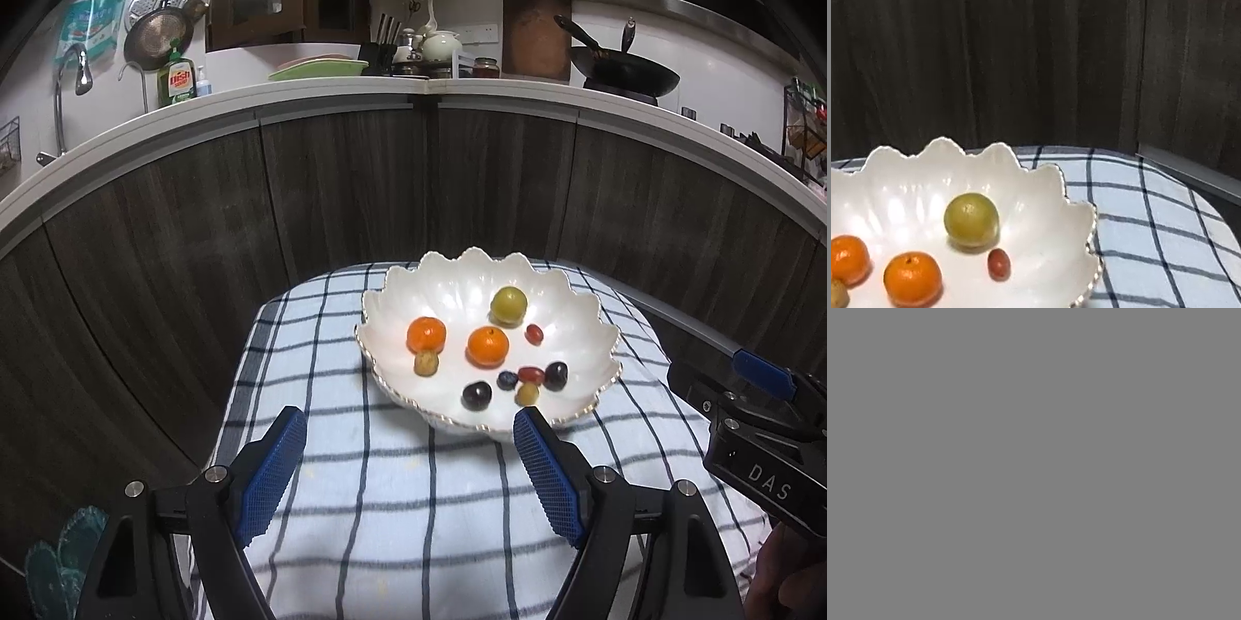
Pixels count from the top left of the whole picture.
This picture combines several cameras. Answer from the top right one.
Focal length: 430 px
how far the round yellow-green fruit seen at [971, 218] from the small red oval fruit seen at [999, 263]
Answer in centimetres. 4.6
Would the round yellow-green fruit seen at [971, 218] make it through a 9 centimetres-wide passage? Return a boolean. true
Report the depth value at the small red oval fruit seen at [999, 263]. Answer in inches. 13.7
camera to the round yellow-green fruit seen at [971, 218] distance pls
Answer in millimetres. 362
